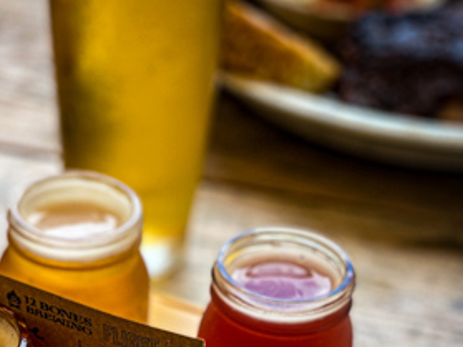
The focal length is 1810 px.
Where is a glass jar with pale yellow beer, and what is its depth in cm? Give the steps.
Position in the image: (80, 243)
Edge pixels: (22, 195), (148, 299)
Size in the image = √((148 - 22)² + (299 - 195)²) = 163 px
True size ≈ 6.3 cm
Depth = focal length · true size / size in the image = 1810 · 6.3 / 163 = 70.0 cm
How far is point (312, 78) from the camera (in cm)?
99.5
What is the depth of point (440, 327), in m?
0.89
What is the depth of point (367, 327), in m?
0.89
